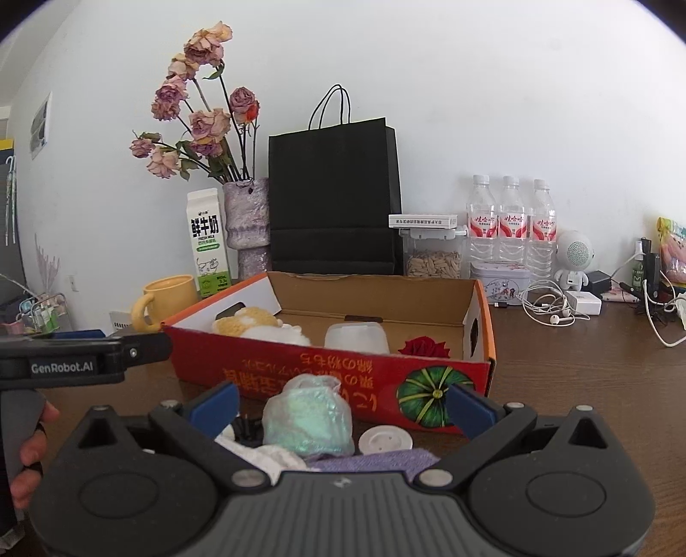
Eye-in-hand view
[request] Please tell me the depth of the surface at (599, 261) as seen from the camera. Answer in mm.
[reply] 516 mm
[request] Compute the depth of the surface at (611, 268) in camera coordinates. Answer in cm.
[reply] 50.9 cm
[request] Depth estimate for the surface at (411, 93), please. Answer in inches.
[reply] 21.2 in
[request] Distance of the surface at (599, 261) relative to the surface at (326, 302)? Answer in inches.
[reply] 23.0 in
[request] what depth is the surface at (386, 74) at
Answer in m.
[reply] 0.537 m
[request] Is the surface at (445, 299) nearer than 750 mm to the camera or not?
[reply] yes
